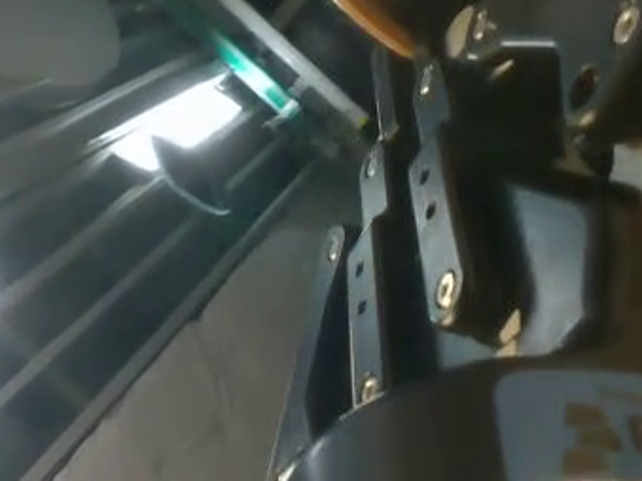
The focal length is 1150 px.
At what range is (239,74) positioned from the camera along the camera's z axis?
4814 mm

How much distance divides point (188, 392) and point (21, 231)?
639 mm

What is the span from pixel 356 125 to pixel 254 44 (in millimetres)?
558

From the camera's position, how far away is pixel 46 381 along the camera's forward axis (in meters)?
2.78

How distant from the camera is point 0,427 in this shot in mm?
2568

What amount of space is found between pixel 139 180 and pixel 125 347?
86.7 centimetres

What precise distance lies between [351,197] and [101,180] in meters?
1.39

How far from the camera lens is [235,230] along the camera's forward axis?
4.01 meters

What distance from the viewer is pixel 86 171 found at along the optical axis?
11.694ft

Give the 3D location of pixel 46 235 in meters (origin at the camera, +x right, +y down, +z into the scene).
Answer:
(-0.771, -0.013, 3.223)

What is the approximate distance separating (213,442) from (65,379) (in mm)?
432

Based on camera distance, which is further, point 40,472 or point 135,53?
point 135,53

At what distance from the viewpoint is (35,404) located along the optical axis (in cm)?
269.7

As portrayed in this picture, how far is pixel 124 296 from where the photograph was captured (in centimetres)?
325.2

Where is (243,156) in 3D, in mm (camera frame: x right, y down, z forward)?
(-311, -338, 4592)

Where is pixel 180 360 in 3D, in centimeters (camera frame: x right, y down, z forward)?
(-38.6, 33.1, 317.6)

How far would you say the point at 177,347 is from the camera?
10.494 ft

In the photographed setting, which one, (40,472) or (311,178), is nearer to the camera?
(40,472)

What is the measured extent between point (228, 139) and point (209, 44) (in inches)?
22.72

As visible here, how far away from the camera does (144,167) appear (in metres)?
3.81
